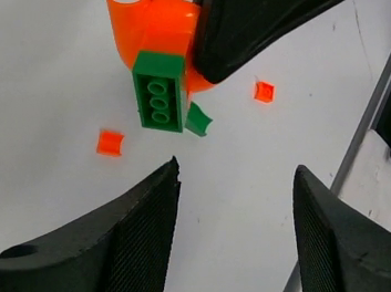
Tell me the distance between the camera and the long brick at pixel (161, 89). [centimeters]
15.0

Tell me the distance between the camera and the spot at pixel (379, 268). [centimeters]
6.3

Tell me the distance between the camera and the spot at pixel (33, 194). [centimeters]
30.7

